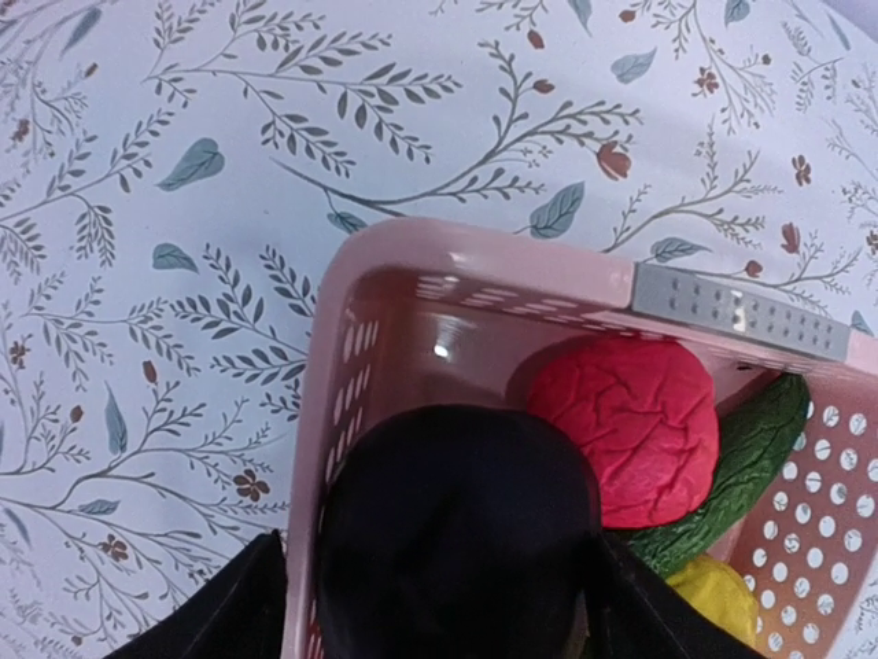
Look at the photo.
Q1. how do i move the hand so it points straight at the red round fruit @ (633, 398), left/right and up/down
Use a full sentence.
A1. The sideways and vertical offset from the gripper's axis to the red round fruit @ (633, 398) is 5.6 cm to the right and 1.5 cm up.

Q2. I'm trying to aim at the basket @ (436, 332) — tell me the sideways and up/down shift. Use a full sentence.
A2. The horizontal and vertical correction to target the basket @ (436, 332) is 0.0 cm to the right and 1.0 cm up.

Q3. In a straight line, how far is the green cucumber @ (760, 433) from the fingertips? Tell me briefly.
A3. The green cucumber @ (760, 433) sits 14.0 cm from the gripper's fingertips.

Q4. Forward distance along the tool axis, fingertips to the red round fruit @ (633, 398)? Use a full sentence.
A4. The red round fruit @ (633, 398) lies ahead of the gripper tips, along the gripper axis, by 4.0 cm.

Q5. What's the remaining forward stroke to the basket @ (436, 332)? Use a full sentence.
A5. Along where the gripper points, the separation between its tips and the basket @ (436, 332) is 9.2 cm.

